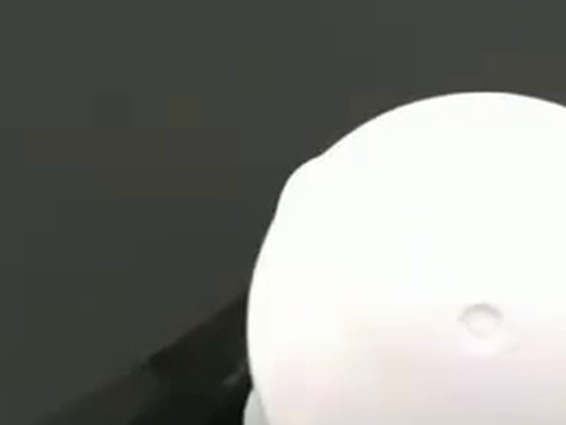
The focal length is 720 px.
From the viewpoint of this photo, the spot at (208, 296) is 15.9 cm away.
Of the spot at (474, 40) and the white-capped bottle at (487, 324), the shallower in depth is the white-capped bottle at (487, 324).
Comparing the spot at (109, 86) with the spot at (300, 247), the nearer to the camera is the spot at (300, 247).
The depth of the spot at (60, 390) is 16.7 cm.
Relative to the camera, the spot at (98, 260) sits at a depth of 16.7 cm.
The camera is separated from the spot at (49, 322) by 16.9 cm.
